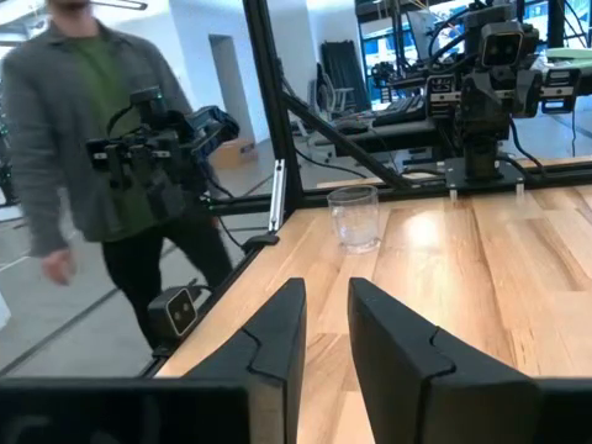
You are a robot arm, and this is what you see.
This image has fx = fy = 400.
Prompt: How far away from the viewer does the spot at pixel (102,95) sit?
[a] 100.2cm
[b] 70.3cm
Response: a

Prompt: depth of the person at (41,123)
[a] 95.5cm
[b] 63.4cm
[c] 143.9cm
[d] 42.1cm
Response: a

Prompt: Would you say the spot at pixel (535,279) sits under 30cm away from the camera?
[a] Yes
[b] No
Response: b

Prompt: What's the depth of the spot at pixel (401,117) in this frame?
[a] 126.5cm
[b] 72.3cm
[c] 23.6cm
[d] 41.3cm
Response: a

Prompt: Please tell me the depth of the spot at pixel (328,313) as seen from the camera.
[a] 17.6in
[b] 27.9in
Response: a

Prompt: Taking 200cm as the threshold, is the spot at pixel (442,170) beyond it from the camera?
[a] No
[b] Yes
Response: a

